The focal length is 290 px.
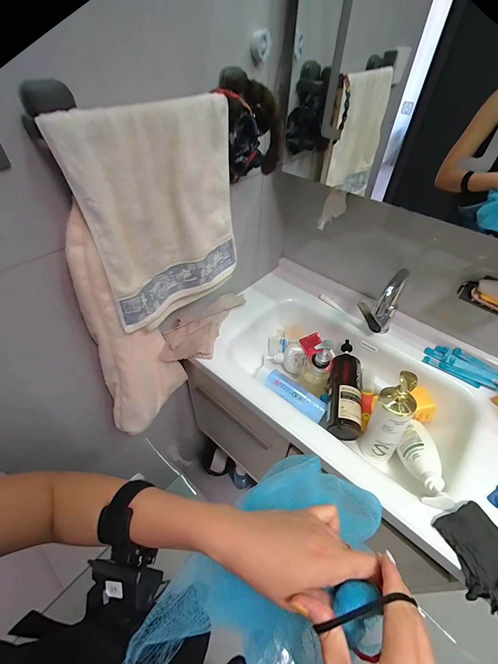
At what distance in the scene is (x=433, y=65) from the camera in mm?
1592

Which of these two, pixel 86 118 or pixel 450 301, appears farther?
pixel 450 301

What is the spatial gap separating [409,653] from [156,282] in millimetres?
581

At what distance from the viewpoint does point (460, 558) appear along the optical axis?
18.90 inches

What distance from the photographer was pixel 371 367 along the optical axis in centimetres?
84.1

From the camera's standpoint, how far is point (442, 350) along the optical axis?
2.572ft

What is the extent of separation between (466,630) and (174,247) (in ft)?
7.027

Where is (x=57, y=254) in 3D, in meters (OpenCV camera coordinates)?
(-0.299, -0.120, 0.458)

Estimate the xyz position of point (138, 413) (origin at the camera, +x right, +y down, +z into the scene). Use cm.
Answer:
(-26.6, 19.6, 70.3)

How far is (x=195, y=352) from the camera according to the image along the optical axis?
2.445 ft

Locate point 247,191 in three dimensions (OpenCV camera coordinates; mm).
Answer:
(-4, -352, 732)

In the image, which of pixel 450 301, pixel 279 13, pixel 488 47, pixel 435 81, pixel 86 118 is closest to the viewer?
pixel 86 118

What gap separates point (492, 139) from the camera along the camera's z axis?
100.8 cm

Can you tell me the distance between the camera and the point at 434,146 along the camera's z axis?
5.687ft

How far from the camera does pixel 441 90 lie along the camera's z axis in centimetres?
158.8

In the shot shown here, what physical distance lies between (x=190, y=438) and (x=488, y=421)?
111.9 cm

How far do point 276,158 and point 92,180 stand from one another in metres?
0.369

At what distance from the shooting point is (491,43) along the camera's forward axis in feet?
4.606

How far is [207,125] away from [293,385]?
0.615m

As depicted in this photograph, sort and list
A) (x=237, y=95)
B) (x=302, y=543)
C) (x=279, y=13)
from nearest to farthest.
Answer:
(x=302, y=543)
(x=237, y=95)
(x=279, y=13)

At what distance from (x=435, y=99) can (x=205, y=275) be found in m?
1.892

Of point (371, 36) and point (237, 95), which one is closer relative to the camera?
point (237, 95)
